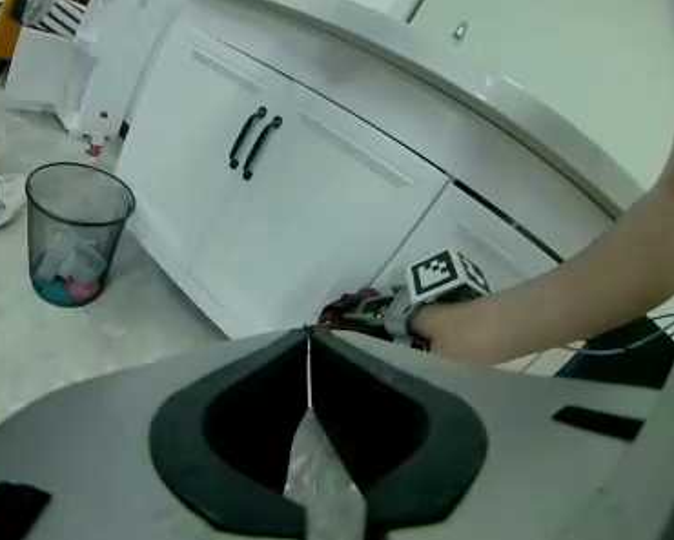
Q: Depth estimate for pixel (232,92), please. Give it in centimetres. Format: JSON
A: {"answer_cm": 38.8}
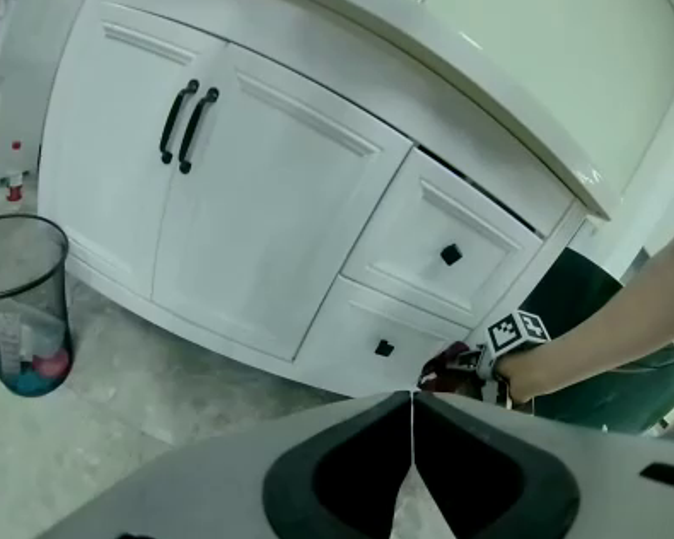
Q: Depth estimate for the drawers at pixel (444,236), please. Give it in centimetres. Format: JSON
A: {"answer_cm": 37.0}
